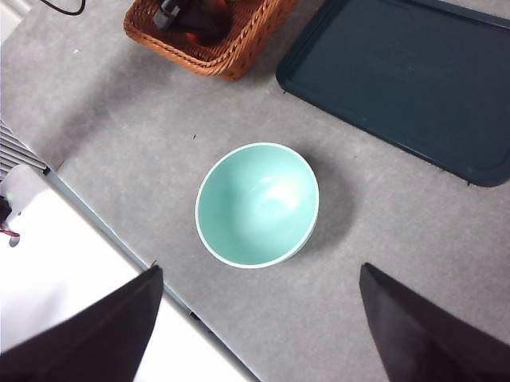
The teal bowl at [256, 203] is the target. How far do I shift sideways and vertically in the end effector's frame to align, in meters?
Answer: left by 0.005 meters; down by 0.078 meters
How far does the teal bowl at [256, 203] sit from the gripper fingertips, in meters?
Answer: 0.255 meters
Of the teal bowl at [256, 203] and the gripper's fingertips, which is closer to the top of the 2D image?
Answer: the teal bowl at [256, 203]
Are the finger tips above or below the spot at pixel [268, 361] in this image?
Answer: above
